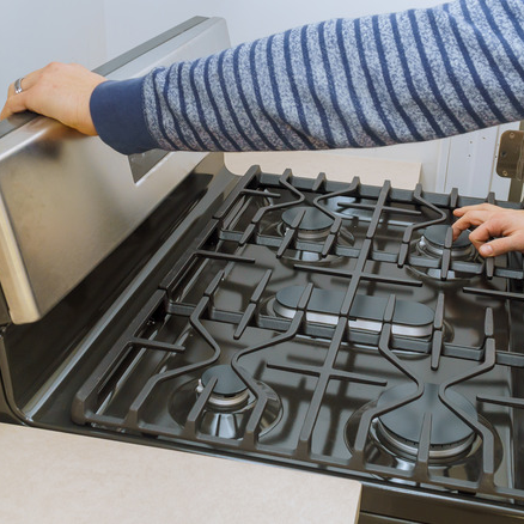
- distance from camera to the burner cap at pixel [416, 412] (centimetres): 129.7
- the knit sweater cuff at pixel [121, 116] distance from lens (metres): 1.263
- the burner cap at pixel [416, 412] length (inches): 4.1
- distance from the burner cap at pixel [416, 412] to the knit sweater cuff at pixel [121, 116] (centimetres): 44.7
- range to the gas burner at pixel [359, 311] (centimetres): 146.9
